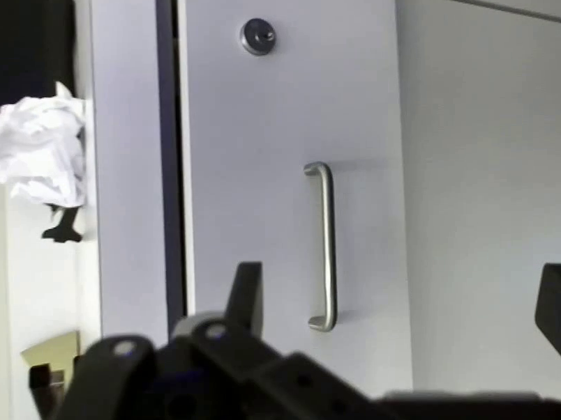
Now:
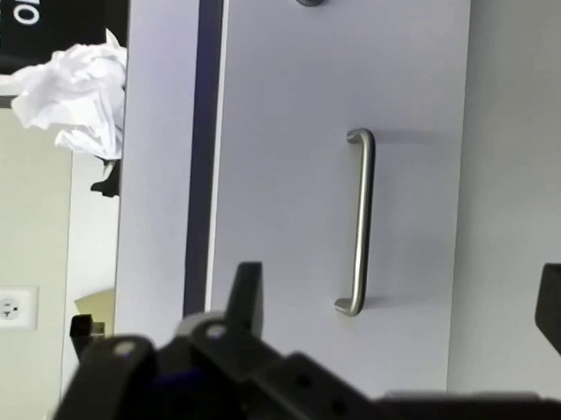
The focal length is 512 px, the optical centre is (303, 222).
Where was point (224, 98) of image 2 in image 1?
[190, 143]
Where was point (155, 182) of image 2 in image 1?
[131, 227]
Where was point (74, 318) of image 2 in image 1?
[31, 369]
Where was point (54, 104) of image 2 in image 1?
[9, 158]
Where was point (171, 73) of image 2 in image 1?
[136, 123]
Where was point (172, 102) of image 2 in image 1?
[140, 150]
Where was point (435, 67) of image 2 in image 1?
[374, 100]
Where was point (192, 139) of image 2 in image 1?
[163, 183]
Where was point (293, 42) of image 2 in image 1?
[248, 87]
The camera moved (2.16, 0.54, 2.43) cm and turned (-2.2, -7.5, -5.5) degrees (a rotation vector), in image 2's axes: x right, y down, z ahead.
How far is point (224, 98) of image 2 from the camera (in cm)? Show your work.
Same point in image 1: (190, 143)
Lens distortion: small
Without the rotation = (190, 143) rotated by (2.2, 7.5, 5.5) degrees = (267, 117)
Disparity in x = 267 - 224 = 43 px
Pixels from centre = 267 - 303 = -36 px
Depth = (focal length * move right - pixels from centre * move ahead) / disparity = (512 * 2.16 - (-36) * 2.43) / 43 = (1105.92 - (-87.48)) / 43 = 1193.4 / 43 = 27.8 cm
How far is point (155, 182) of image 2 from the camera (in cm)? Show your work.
Same point in image 1: (131, 227)
Lens distortion: small
Without the rotation = (131, 227) rotated by (2.2, 7.5, 5.5) degrees = (204, 195)
Disparity in x = 204 - 155 = 49 px
Pixels from centre = 204 - 303 = -99 px
Depth = (focal length * move right - pixels from centre * move ahead) / disparity = (512 * 2.16 - (-99) * 2.43) / 49 = (1105.92 - (-240.57)) / 49 = 1346.49 / 49 = 27.5 cm
